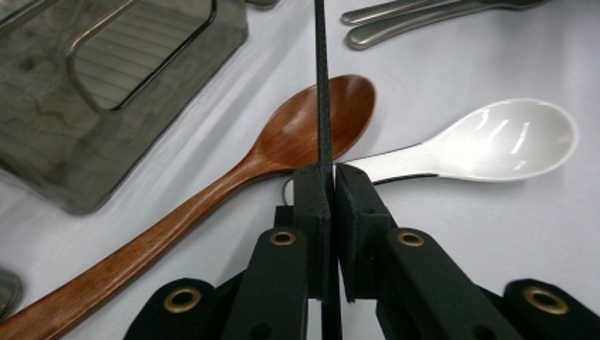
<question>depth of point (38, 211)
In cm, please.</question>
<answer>about 13.6 centimetres</answer>
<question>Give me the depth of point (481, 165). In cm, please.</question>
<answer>about 13.8 centimetres</answer>
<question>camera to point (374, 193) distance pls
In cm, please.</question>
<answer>about 8.5 centimetres</answer>
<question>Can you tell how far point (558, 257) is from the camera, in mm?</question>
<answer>about 128 millimetres</answer>
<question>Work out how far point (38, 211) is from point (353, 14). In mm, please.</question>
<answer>about 215 millimetres</answer>
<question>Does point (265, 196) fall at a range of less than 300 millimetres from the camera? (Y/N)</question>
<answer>Y</answer>
